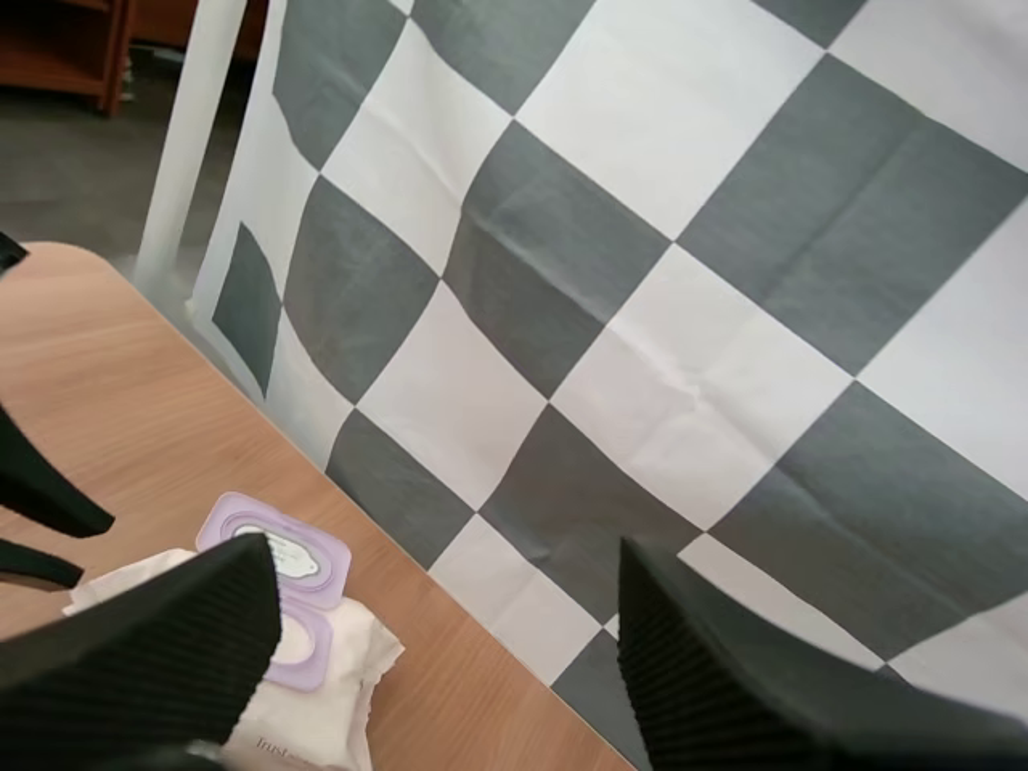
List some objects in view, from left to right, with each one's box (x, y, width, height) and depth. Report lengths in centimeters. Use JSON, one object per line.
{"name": "white wet wipes pack", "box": [64, 549, 339, 222], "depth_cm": 37.2}
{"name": "white metal pole", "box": [133, 0, 113, 308], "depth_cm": 57.5}
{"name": "checkered curtain", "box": [194, 0, 834, 768], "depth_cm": 42.9}

